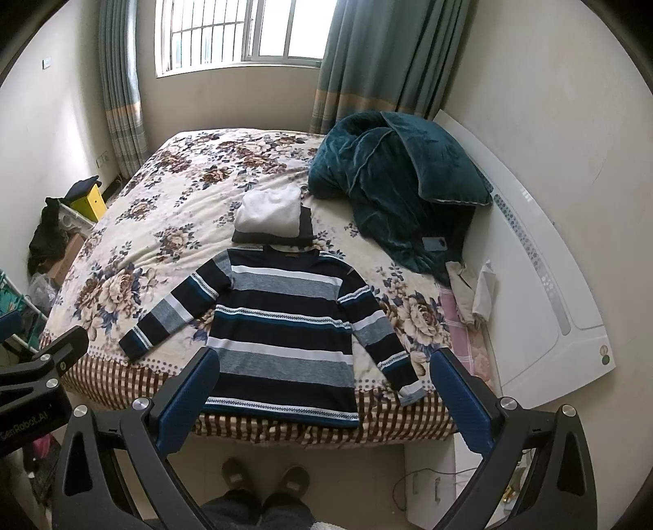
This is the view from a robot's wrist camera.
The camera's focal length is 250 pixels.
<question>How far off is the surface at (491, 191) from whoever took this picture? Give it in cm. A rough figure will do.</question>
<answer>roughly 99 cm</answer>
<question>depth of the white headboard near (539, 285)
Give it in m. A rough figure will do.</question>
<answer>roughly 0.66 m</answer>
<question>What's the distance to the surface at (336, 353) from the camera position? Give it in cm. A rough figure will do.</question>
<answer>roughly 69 cm</answer>
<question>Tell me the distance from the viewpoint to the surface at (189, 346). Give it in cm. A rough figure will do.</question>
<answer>roughly 62 cm</answer>
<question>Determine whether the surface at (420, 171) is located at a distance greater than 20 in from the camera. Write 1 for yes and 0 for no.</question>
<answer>1</answer>
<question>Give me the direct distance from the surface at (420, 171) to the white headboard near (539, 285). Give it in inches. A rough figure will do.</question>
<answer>roughly 27 in</answer>
